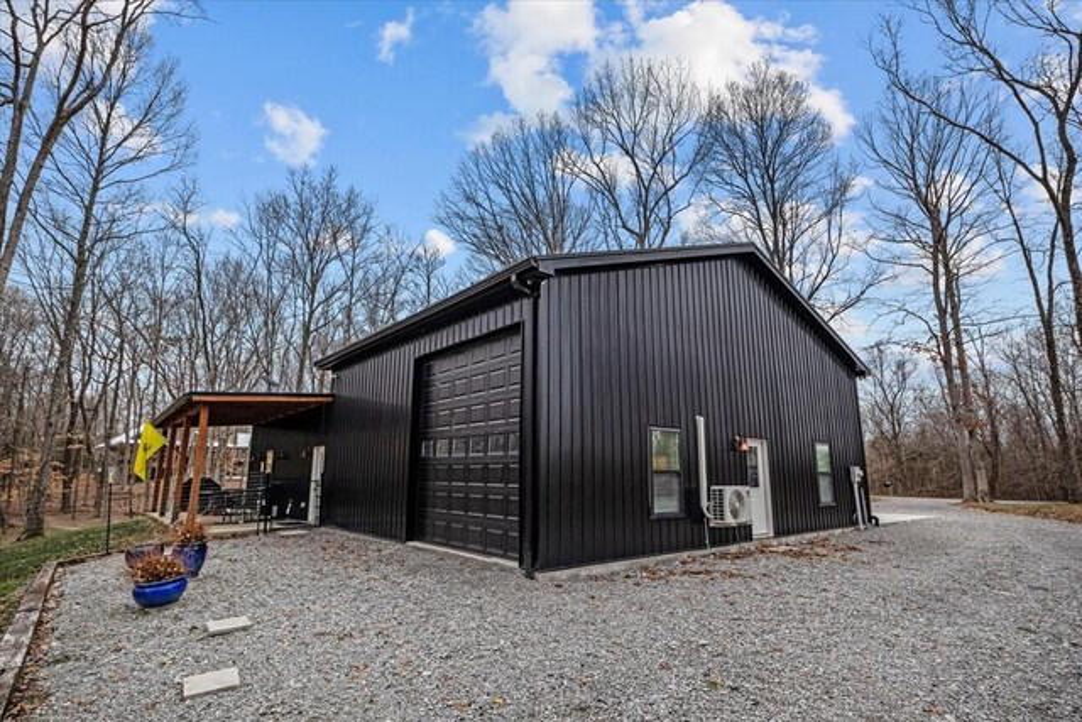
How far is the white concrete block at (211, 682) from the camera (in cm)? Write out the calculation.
Edge pixels: (181, 689), (240, 676)
True span ≈ 38.1 cm
Apparent span = √((240 - 181)² + (689 - 676)²) = 60 px
Focal length ≈ 530 px
Distance from the camera = focal length · true span / apparent span = 530 · 38.1 / 60 = 336.6 cm
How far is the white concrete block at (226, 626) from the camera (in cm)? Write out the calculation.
Edge pixels: (205, 629), (252, 622)
True span ≈ 40.5 cm
Apparent span = √((252 - 205)² + (629 - 622)²) = 48 px
Distance from the camera = focal length · true span / apparent span = 530 · 40.5 / 48 = 447.2 cm
